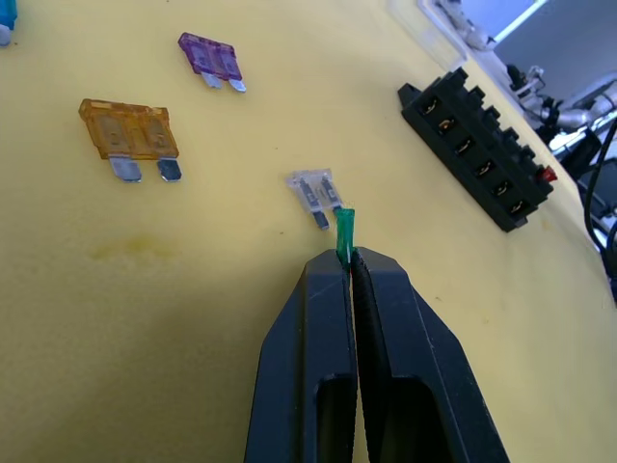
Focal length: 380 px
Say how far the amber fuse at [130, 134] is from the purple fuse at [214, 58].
The 3D distance between the amber fuse at [130, 134] and the purple fuse at [214, 58] comes to 53 mm.
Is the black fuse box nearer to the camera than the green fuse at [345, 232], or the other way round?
Of the black fuse box and the green fuse at [345, 232], the one nearer the lens is the green fuse.
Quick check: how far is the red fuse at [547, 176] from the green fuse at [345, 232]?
distance from the red fuse at [547, 176] to the green fuse at [345, 232] is roughly 169 mm
